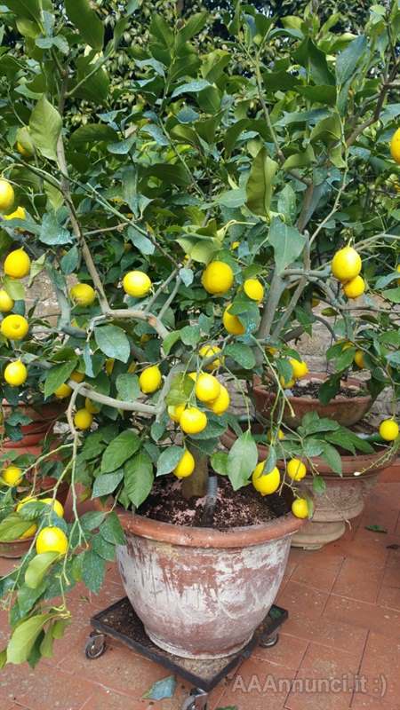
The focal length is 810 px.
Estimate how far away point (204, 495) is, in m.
2.308
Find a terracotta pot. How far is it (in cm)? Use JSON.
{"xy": [202, 581], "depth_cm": 209.2}
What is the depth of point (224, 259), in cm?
170.0
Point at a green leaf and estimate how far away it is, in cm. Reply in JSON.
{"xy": [260, 183], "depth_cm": 156.3}
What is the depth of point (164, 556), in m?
2.098
